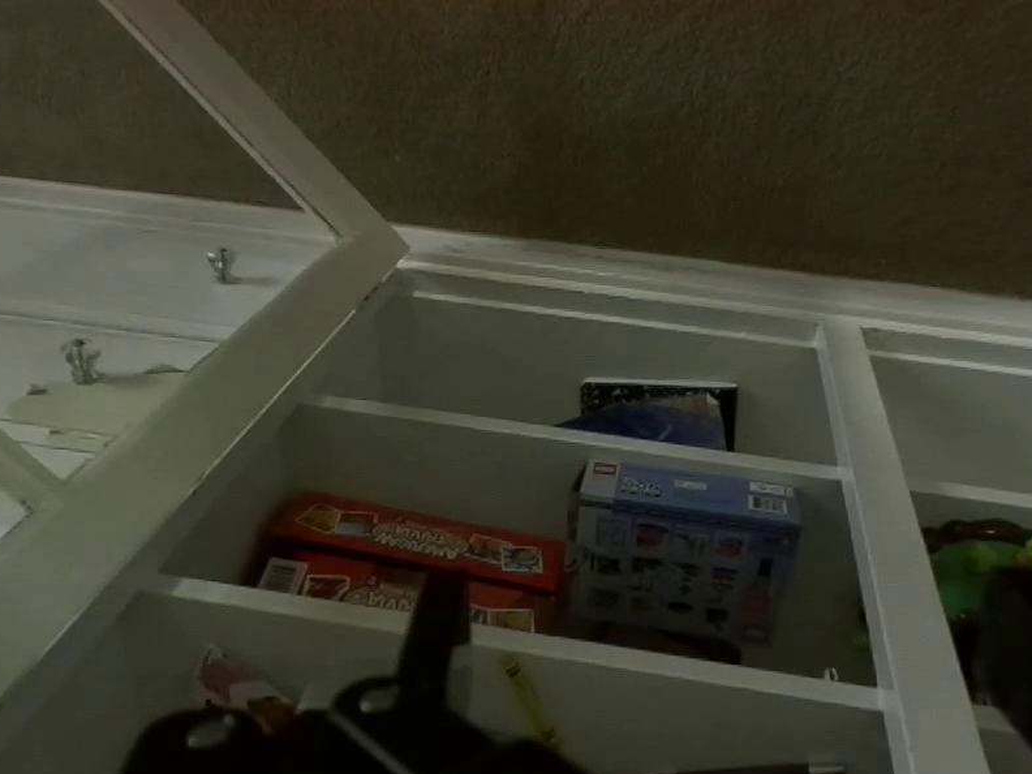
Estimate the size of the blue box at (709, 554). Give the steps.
True size: about 19.7 cm
Edge pixels: (570, 534), (792, 567)
Apparent size = sqrt((792 - 570)^2 + (567 - 534)^2) = 224 px
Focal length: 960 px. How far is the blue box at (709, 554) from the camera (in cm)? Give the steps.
Depth = focal length * true size / apparent size = 960 * 19.7 / 224 = 84.4 cm
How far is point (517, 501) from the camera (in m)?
0.93
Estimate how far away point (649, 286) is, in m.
1.16
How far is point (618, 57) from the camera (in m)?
1.09
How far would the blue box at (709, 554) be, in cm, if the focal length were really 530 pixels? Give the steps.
Depth = focal length * true size / apparent size = 530 * 19.7 / 224 = 46.6 cm
